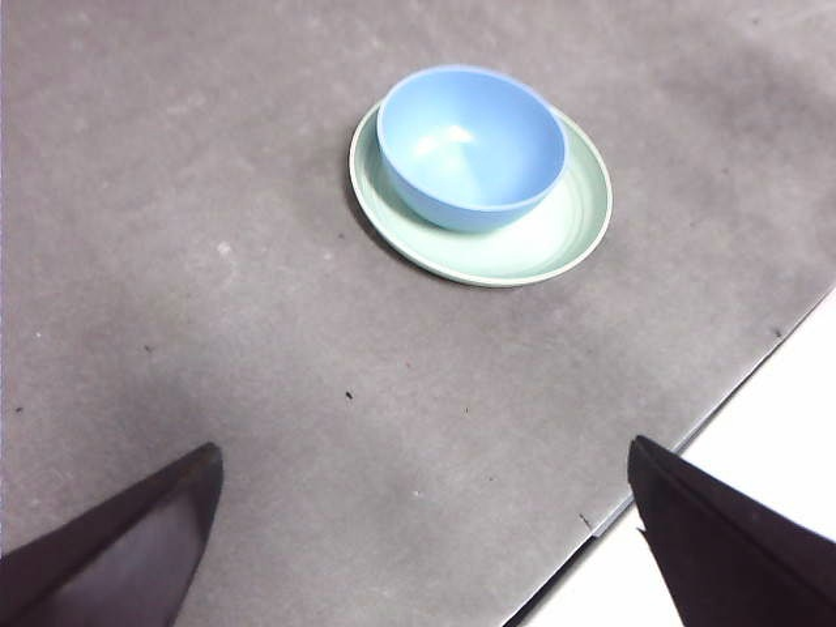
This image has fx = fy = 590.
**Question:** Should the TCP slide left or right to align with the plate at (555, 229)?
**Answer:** Right

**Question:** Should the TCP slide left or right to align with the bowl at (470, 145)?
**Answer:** Right

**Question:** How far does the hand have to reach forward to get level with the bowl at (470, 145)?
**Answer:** 0.383 m

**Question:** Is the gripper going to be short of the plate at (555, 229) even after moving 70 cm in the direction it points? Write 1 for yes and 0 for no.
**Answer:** 0

